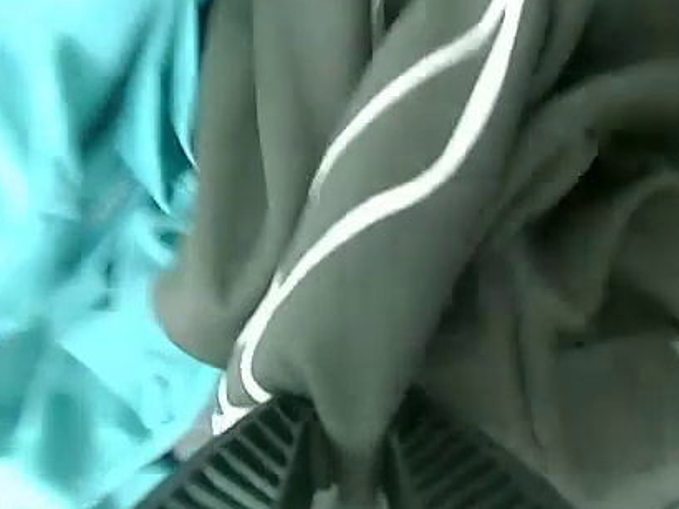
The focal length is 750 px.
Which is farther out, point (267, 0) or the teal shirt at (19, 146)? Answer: The teal shirt at (19, 146).
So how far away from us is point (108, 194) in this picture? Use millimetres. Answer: 181 mm.
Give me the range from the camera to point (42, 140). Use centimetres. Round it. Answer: 17 cm.
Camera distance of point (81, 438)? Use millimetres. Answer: 206 mm.
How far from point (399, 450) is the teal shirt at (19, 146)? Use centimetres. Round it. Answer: 11 cm.
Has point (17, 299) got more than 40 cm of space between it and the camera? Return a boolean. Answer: False
